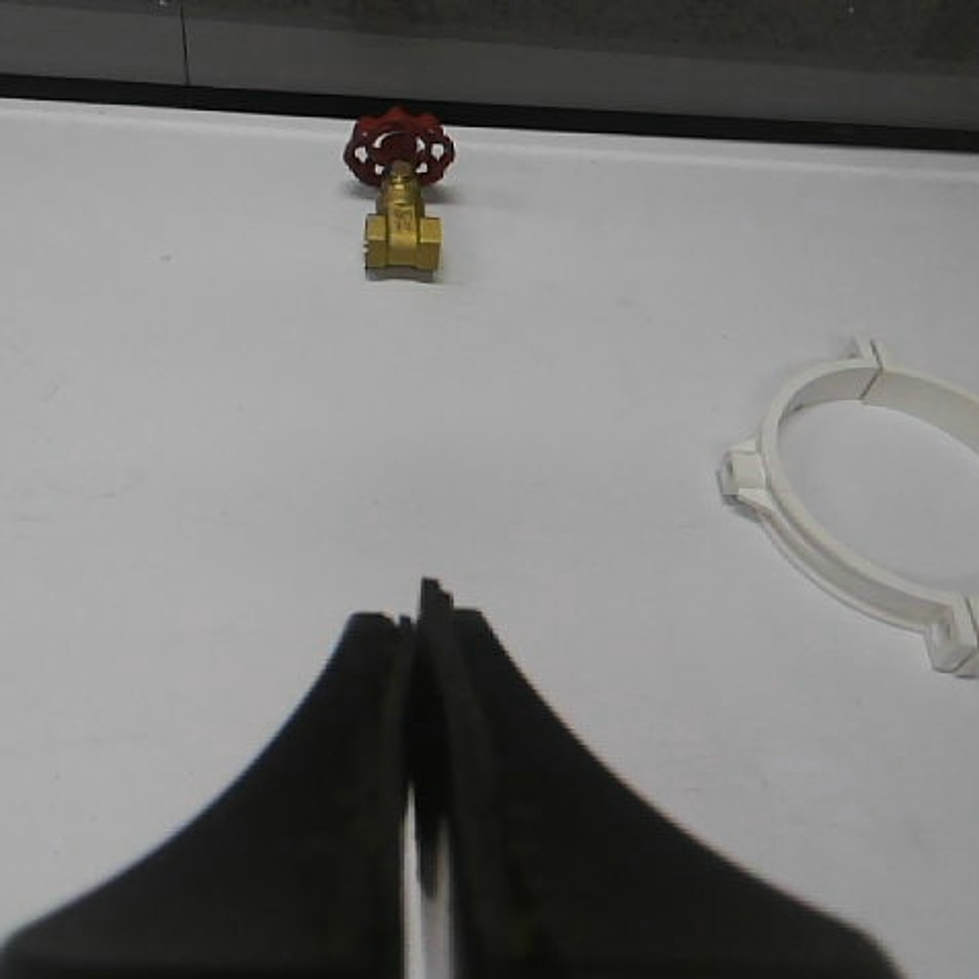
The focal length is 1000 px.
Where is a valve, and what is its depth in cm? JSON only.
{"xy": [399, 152], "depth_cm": 48.1}
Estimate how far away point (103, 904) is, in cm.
6.3
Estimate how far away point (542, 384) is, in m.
0.433
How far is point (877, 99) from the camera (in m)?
0.551
